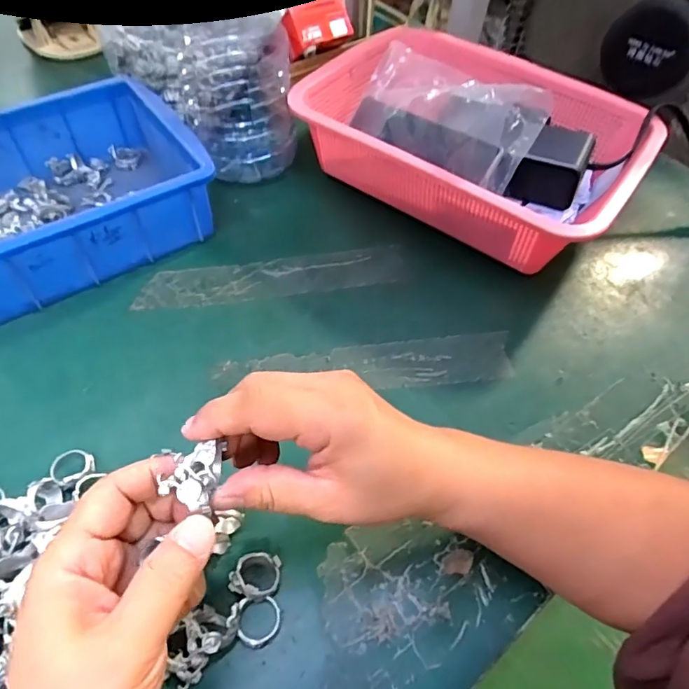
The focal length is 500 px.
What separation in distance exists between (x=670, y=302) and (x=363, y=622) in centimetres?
37.1

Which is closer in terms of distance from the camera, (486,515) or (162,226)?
(486,515)

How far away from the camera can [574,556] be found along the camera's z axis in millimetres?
257

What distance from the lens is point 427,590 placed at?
0.957 ft

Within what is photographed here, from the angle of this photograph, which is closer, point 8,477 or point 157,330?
point 8,477

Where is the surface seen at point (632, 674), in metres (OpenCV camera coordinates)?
(0.154, 0.177, 0.266)

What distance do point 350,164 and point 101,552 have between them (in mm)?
382

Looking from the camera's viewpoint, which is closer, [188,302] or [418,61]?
[188,302]

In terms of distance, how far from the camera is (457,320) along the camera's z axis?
0.42m

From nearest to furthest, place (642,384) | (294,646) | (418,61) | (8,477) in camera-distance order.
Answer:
(294,646)
(8,477)
(642,384)
(418,61)

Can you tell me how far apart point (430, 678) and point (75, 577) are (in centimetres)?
19.1

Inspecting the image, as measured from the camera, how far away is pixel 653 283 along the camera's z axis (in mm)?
445

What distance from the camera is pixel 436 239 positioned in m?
0.47

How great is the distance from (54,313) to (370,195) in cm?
29.9

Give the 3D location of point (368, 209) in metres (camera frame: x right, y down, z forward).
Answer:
(0.024, -0.136, 0.499)

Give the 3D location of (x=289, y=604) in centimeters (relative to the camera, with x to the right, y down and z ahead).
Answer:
(-3.2, 15.0, 28.5)

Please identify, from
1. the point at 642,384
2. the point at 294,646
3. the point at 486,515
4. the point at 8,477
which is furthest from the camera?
the point at 642,384

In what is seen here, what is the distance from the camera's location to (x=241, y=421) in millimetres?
213

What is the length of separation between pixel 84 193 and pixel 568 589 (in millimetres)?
499

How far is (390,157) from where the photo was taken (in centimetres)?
41.9

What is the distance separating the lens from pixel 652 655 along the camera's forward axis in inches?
10.23

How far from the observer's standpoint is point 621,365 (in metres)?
0.40

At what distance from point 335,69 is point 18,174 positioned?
318mm
